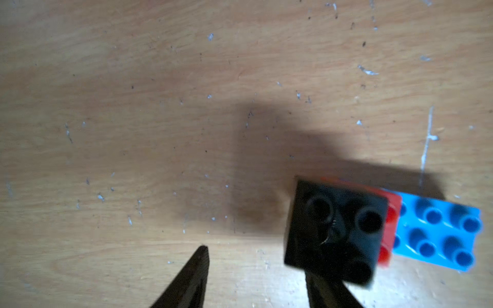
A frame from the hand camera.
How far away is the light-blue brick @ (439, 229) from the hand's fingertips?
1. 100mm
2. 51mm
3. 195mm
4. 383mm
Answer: 1.
